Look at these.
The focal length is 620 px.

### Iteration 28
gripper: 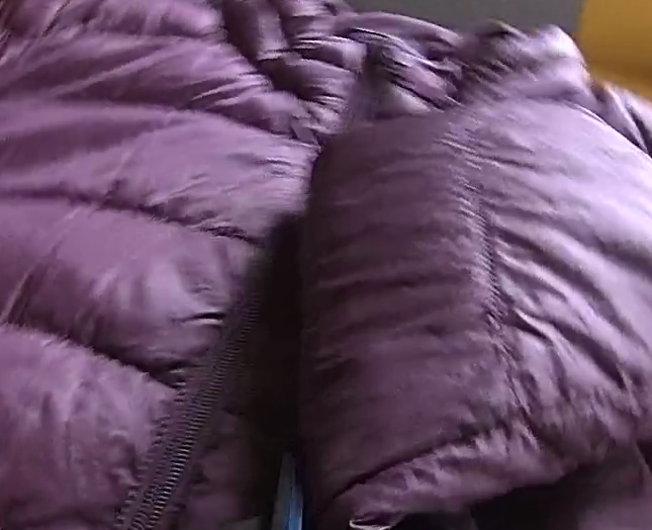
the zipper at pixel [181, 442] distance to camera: 11.7 centimetres
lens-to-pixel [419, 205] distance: 12.8 centimetres
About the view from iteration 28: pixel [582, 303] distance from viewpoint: 10.8 centimetres

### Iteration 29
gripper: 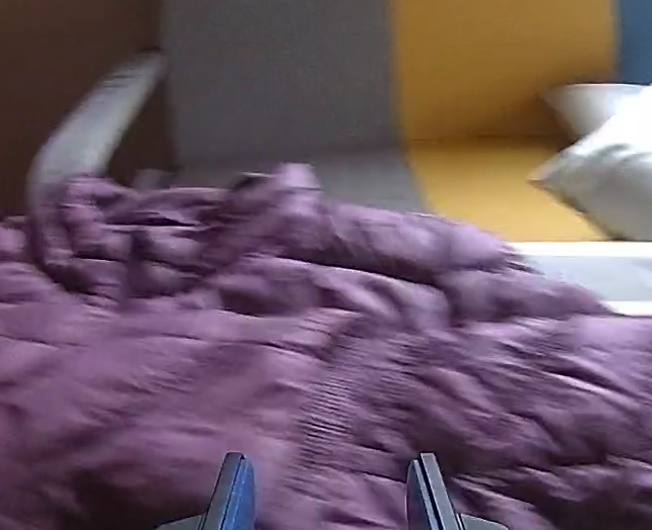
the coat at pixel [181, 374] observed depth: 17.3 centimetres
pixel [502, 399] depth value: 18.0 centimetres
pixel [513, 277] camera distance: 25.2 centimetres
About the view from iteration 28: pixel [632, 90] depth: 74.7 centimetres
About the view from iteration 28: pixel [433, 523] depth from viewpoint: 9.4 centimetres
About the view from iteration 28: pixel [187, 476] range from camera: 11.4 centimetres
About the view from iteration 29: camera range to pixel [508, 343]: 20.1 centimetres
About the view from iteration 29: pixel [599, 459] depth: 16.3 centimetres
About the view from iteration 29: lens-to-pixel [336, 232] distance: 28.5 centimetres
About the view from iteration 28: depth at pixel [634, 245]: 11.9 centimetres
